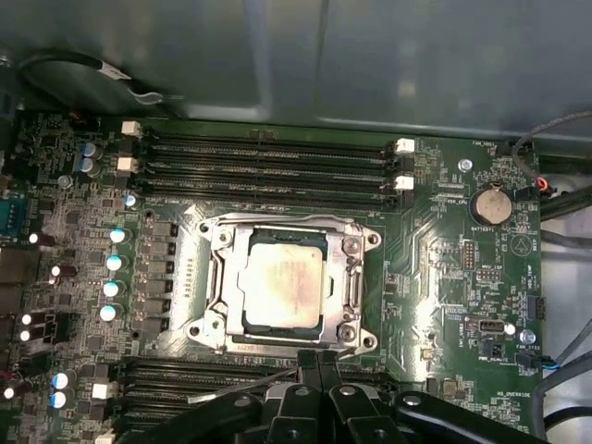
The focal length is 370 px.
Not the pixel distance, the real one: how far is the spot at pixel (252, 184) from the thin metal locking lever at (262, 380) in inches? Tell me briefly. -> Estimated: 4.1 inches.
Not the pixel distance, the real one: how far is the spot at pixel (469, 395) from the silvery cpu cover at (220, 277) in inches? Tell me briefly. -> Estimated: 5.8 inches.
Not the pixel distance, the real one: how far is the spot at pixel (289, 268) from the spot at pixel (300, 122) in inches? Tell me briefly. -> Estimated: 3.3 inches.
